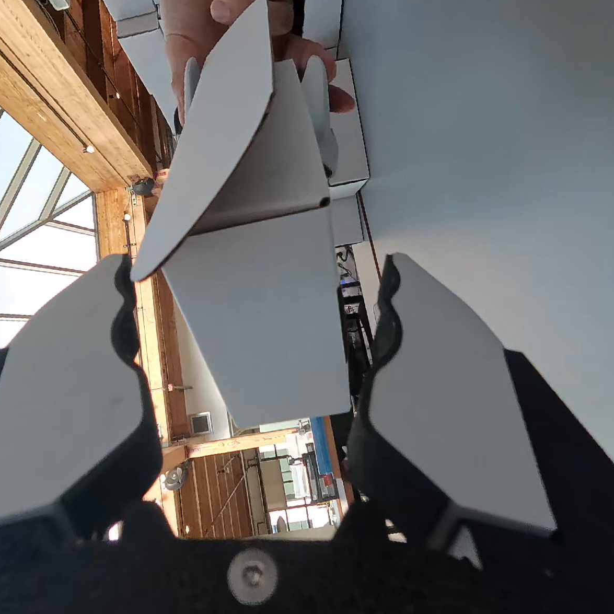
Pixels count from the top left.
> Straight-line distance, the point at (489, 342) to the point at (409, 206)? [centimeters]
The distance is about 34.0 centimeters.
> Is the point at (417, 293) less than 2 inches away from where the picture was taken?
nope
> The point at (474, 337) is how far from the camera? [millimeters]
96 millimeters from the camera.
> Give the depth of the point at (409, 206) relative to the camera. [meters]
Depth: 0.413 meters.
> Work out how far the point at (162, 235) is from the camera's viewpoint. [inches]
4.8 inches.
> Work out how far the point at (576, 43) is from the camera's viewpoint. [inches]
It's about 6.8 inches away.
